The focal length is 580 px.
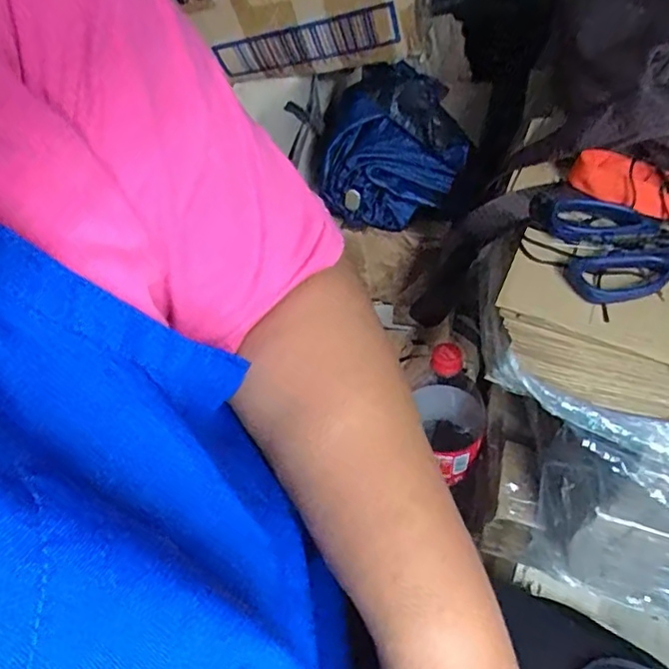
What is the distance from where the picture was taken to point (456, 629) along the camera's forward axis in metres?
0.206

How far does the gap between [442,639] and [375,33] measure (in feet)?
1.488

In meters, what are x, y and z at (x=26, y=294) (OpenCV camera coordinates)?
(-0.079, -0.010, 0.148)

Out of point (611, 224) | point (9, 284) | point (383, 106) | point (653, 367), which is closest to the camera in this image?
point (9, 284)

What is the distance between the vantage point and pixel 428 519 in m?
0.225

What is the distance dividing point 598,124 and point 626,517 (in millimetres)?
299

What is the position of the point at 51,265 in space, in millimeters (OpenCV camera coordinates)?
(-75, -18, 154)

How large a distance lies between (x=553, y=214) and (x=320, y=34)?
24.5cm

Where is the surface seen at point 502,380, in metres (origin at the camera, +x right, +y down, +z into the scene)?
(0.118, 0.033, 0.406)

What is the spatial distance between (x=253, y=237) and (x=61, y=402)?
110 mm

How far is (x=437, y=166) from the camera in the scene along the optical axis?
0.552 m

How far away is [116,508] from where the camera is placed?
17.1 cm

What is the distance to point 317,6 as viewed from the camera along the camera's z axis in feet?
1.517

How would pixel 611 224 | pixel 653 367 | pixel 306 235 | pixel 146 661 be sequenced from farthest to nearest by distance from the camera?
1. pixel 611 224
2. pixel 653 367
3. pixel 306 235
4. pixel 146 661

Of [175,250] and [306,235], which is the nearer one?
[175,250]

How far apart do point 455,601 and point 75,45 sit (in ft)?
0.723

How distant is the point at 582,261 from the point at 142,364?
1.092 feet

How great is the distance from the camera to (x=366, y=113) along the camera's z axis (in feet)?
1.770

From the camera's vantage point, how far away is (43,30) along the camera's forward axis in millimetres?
161

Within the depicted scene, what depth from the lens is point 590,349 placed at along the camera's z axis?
37.8 cm

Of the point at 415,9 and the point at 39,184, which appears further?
the point at 415,9

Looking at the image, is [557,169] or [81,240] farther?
[557,169]

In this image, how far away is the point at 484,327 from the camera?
16.62 inches
